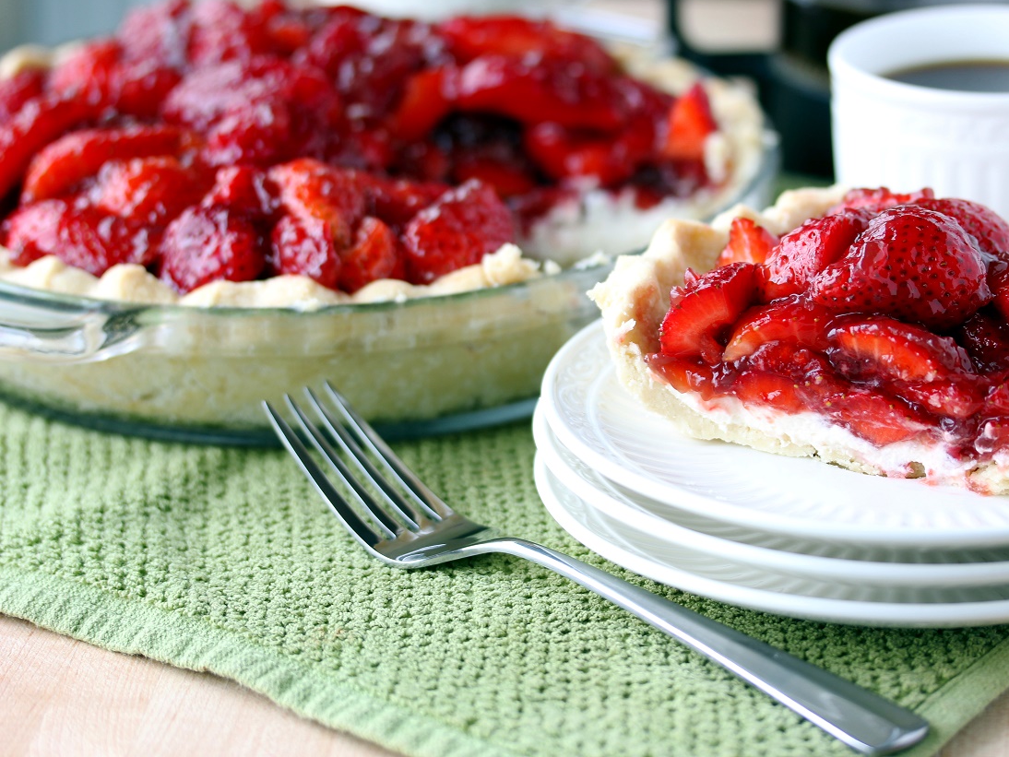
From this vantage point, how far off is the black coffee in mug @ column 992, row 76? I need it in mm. Depth: 513 millimetres.
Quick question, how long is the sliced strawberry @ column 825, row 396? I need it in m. Approximately 0.039 metres.
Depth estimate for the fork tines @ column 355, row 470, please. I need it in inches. I'd estimate 17.2 inches.
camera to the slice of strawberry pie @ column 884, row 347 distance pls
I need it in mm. The slice of strawberry pie @ column 884, row 347 sits about 373 millimetres away.
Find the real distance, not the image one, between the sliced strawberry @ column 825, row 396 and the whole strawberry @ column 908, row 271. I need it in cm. Roughly 2.9 centimetres in a straight line.
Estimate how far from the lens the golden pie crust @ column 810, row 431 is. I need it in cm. The camera is 38.6 centimetres from the golden pie crust @ column 810, row 431.
